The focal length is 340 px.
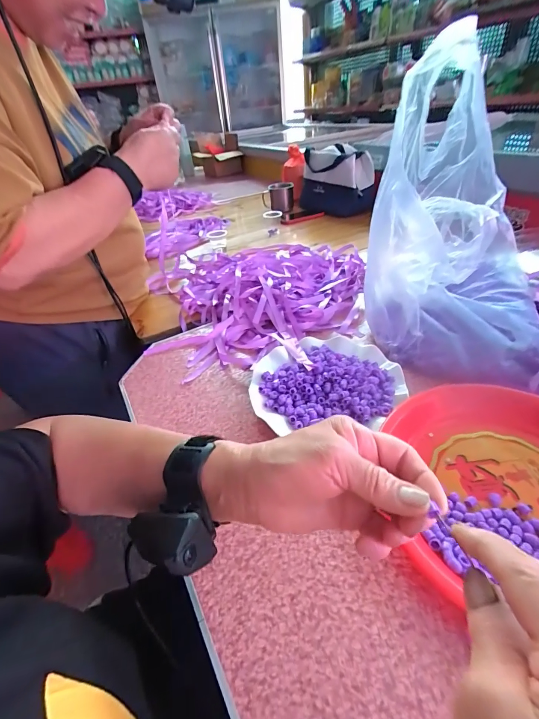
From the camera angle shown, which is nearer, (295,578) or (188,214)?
(295,578)

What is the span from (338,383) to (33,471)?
12.15 inches

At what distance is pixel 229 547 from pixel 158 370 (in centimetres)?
28.6

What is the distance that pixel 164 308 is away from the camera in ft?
2.172

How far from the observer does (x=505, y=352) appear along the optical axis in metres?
0.404

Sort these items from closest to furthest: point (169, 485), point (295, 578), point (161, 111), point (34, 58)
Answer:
point (169, 485) → point (295, 578) → point (34, 58) → point (161, 111)

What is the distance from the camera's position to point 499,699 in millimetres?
118

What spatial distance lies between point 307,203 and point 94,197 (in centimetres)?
93.5

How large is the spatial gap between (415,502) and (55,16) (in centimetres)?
63.4

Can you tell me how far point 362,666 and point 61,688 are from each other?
0.181 meters

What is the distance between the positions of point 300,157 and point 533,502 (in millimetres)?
1317

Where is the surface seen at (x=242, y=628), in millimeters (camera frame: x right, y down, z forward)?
(-20, 198, 250)

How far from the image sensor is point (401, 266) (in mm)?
446

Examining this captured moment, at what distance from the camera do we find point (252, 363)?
0.471 m

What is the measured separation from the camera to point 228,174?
6.137 feet

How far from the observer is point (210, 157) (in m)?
1.885

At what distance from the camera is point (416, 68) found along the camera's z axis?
0.340 meters

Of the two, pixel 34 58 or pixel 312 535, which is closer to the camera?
pixel 312 535

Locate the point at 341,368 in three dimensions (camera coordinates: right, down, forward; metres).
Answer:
(0.090, 0.011, 0.417)

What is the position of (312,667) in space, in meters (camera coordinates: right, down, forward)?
(0.029, 0.207, 0.228)

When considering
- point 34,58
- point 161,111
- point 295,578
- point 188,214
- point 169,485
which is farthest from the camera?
point 188,214

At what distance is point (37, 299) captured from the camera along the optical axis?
51.5 centimetres

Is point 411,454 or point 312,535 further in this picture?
point 312,535
